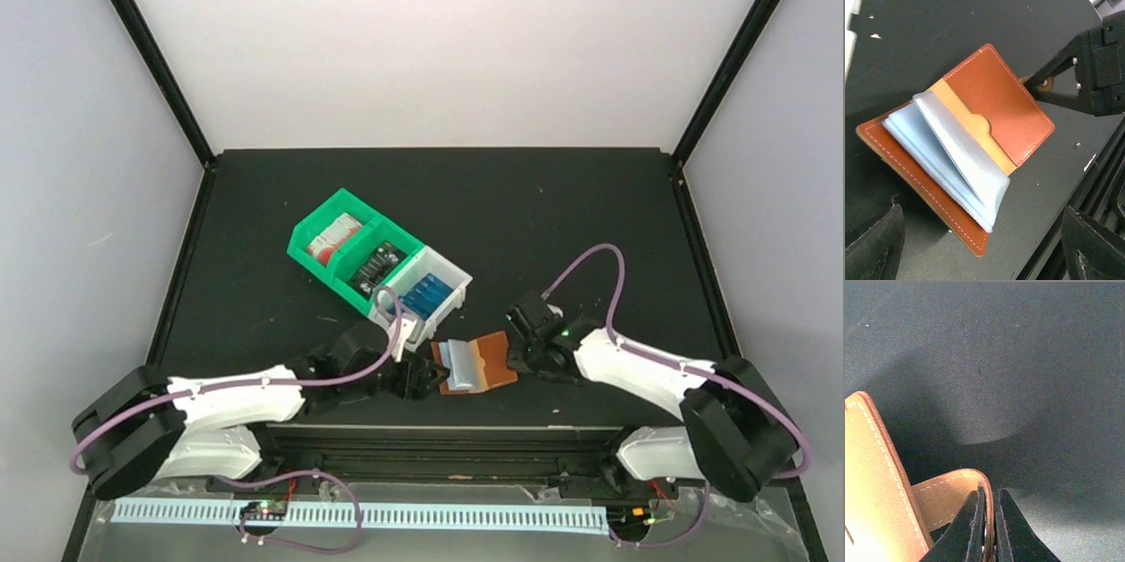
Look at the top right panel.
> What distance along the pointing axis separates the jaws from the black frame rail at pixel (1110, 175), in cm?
Roughly 20.2cm.
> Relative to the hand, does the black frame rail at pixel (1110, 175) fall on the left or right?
Right.
